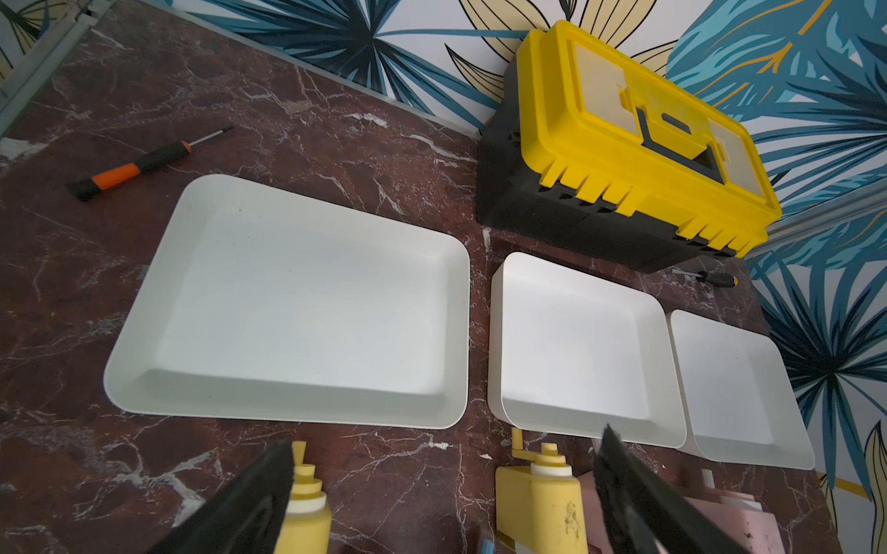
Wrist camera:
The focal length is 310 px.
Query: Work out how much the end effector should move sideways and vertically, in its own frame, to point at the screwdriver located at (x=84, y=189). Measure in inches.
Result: 11.9 inches to the left / 1.2 inches up.
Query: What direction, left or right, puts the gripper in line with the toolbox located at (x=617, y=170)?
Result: Right.
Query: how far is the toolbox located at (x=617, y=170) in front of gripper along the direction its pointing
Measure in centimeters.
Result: About 25.3 centimeters.
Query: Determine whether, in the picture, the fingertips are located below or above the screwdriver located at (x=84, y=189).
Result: Below.
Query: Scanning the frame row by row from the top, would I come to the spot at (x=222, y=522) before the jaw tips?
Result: No.
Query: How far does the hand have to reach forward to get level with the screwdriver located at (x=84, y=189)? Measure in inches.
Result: About 7.9 inches.
